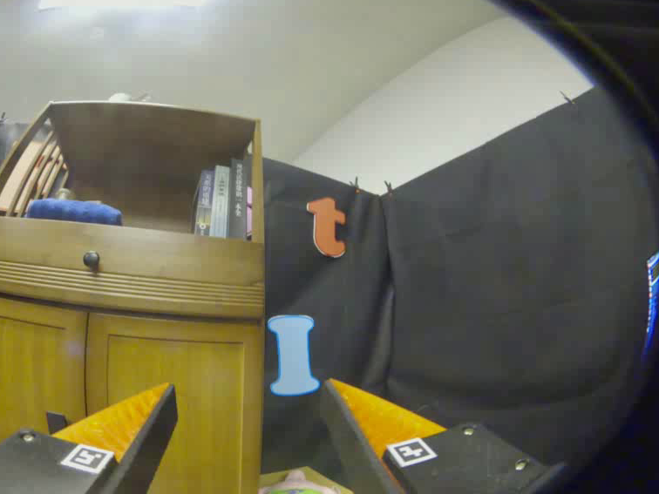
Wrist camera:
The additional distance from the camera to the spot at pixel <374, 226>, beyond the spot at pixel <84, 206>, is 91.9cm.
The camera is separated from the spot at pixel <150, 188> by 71.3cm.
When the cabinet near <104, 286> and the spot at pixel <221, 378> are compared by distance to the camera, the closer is the cabinet near <104, 286>.
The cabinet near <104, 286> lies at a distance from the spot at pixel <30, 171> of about 50.8cm.
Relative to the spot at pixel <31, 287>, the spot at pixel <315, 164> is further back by 205.7cm.
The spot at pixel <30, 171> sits 36.0cm from the camera.
